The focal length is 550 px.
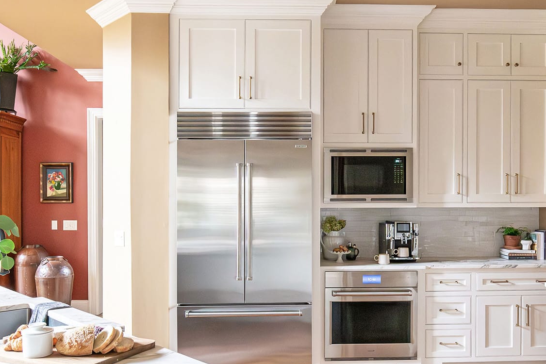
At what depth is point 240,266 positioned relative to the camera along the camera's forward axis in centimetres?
388

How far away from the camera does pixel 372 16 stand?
409 centimetres

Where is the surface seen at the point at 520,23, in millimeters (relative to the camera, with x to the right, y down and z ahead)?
(1917, -1234, 4110)

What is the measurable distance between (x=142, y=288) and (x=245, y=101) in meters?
1.51

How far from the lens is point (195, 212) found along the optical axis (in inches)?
154

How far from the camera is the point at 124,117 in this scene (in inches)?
159

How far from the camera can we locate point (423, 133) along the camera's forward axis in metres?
4.12

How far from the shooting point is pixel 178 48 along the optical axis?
402 centimetres

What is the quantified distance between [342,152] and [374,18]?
103 centimetres

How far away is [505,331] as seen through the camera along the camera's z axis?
389 cm

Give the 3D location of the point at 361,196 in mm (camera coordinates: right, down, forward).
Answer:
(671, 112, 4049)

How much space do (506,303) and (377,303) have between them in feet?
3.23

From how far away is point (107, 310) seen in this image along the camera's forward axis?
163 inches

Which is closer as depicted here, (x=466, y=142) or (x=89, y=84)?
(x=466, y=142)

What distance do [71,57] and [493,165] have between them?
412 centimetres

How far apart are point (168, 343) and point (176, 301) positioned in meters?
0.31

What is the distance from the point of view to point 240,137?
3927 mm

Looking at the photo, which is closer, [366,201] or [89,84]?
[366,201]

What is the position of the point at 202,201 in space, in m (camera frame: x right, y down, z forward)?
(-0.49, 0.14, 3.91)

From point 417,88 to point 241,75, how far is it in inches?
52.1
